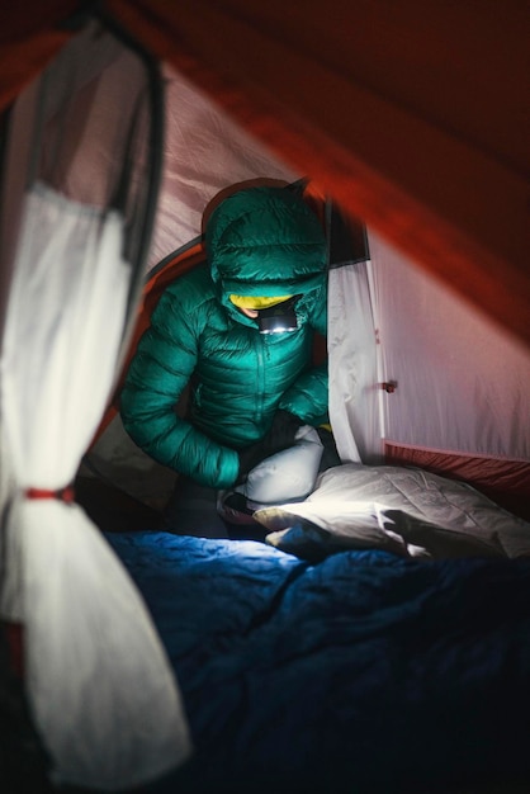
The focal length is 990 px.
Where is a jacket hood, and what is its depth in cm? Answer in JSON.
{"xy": [265, 245], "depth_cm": 230.9}
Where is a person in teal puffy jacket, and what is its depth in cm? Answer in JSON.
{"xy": [232, 351], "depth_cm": 246.8}
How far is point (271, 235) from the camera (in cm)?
231.2
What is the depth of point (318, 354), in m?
2.773
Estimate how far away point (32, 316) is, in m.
1.661
